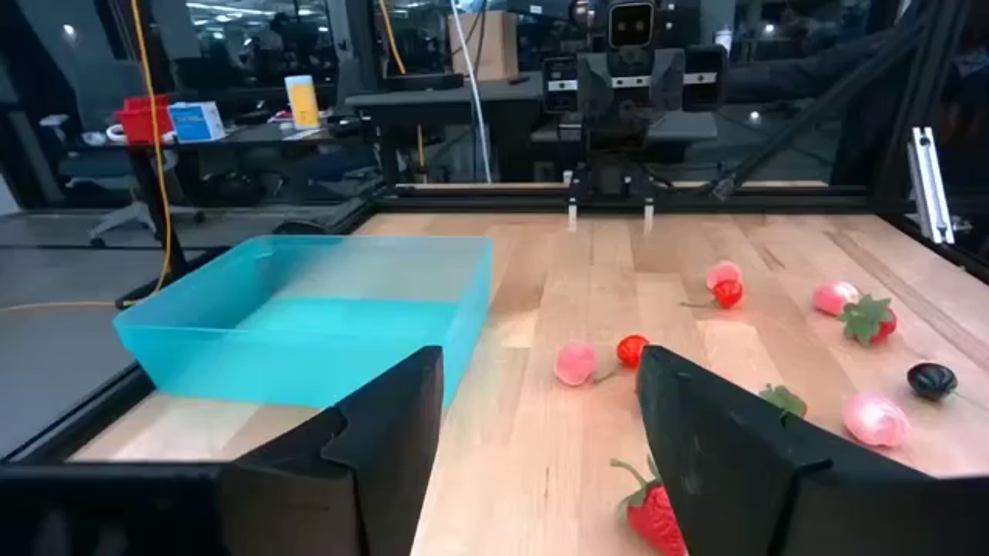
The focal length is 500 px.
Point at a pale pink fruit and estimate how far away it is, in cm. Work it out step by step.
Location: (575, 357)
Opposite edges: (575, 342), (575, 385)
Size in the image = 385 − 342 = 43 px
Physical size ≈ 3.1 cm
Depth = focal length × physical size ÷ size in the image = 500 × 3.1 ÷ 43 = 36.0 cm
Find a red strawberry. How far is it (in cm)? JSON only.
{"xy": [646, 508], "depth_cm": 24.3}
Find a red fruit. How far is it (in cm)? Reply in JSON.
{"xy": [626, 349], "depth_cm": 38.1}
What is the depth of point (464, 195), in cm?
81.2
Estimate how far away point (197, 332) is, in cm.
34.3
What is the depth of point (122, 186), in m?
3.585
